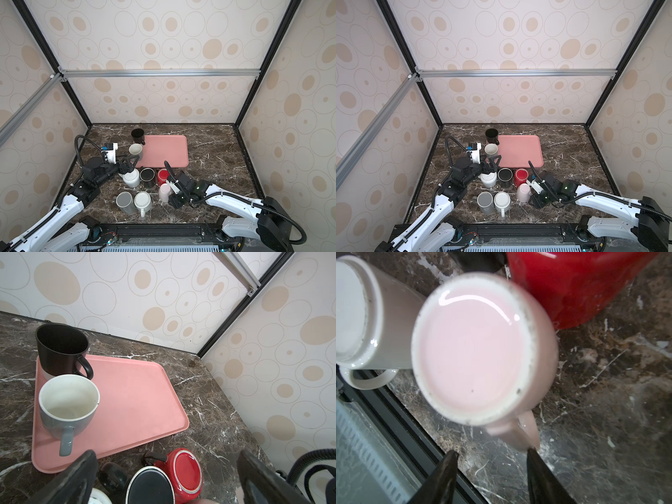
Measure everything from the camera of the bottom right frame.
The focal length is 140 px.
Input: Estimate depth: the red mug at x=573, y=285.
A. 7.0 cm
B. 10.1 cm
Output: A
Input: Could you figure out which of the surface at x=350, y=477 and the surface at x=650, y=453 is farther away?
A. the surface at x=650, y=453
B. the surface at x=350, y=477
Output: B
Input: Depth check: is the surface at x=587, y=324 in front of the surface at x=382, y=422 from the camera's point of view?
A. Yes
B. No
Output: A
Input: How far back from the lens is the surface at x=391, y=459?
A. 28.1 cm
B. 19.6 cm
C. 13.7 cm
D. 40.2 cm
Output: B
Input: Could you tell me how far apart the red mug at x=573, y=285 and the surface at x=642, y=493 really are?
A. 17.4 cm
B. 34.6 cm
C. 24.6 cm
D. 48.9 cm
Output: A
